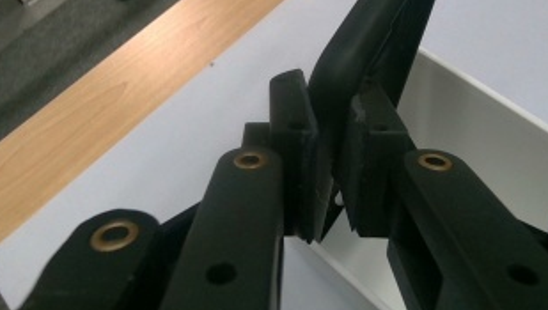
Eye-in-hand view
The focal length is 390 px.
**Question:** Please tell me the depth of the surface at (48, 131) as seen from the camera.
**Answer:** About 12.9 inches from the camera.

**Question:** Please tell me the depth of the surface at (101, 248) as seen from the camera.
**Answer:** About 2.5 inches from the camera.

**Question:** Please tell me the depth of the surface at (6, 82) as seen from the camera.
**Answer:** About 51.2 inches from the camera.

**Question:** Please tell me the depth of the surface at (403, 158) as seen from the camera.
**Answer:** About 3.2 inches from the camera.

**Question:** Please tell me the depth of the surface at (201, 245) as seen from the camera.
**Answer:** About 2.4 inches from the camera.

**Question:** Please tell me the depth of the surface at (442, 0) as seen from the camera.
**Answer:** About 11.5 inches from the camera.

